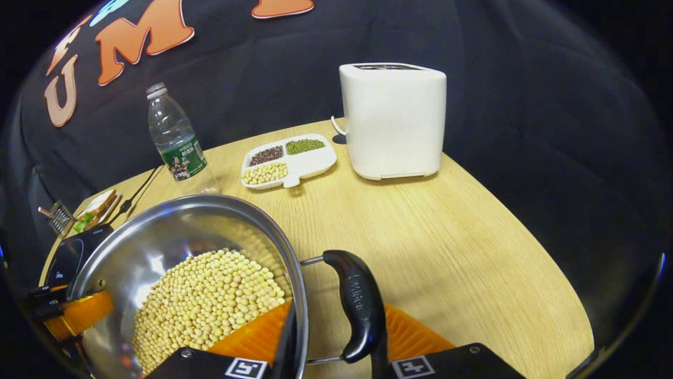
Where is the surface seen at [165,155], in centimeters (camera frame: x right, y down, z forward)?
(-23.4, -5.8, 24.9)

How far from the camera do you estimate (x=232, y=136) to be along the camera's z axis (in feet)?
1.926

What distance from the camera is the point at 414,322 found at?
0.322 feet

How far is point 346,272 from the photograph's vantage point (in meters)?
0.127

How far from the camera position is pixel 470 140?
0.637 meters

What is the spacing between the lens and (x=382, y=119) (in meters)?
0.238

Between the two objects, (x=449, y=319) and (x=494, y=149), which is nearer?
(x=449, y=319)

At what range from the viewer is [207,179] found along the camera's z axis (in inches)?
12.13

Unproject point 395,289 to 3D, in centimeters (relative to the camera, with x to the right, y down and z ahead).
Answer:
(4.9, 9.3, 16.8)

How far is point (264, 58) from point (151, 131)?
1.293 ft

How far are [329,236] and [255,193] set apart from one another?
0.493 ft

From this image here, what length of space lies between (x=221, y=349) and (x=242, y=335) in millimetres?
17

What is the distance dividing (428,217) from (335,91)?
492 mm

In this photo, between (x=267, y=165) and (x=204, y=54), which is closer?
(x=267, y=165)

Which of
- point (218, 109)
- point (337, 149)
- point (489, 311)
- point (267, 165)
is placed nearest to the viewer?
point (489, 311)

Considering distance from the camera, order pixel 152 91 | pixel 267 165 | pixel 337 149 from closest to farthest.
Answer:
pixel 152 91, pixel 267 165, pixel 337 149

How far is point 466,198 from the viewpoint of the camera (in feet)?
0.824

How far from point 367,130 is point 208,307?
0.856 feet

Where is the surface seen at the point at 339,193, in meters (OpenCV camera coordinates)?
(0.004, 0.006, 0.292)

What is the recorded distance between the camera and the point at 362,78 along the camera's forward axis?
21.3 centimetres

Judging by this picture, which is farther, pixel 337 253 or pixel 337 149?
pixel 337 149

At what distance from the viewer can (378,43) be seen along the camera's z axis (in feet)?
1.635

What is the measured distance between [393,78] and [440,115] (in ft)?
0.240
